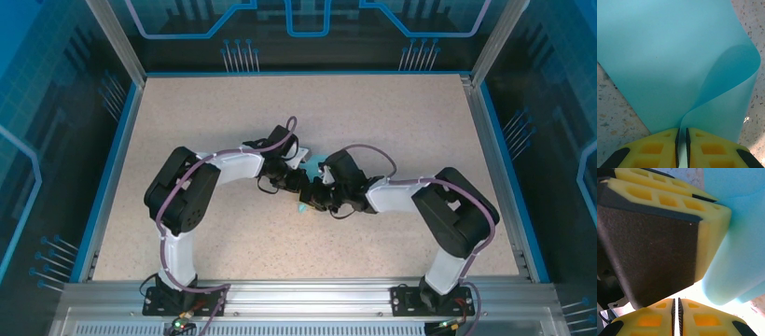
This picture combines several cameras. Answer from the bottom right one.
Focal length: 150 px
**Question:** Is the curled paper at (757, 245) inside 3 centimetres of the manipulator's finger tips? Return a boolean.
**Answer:** false

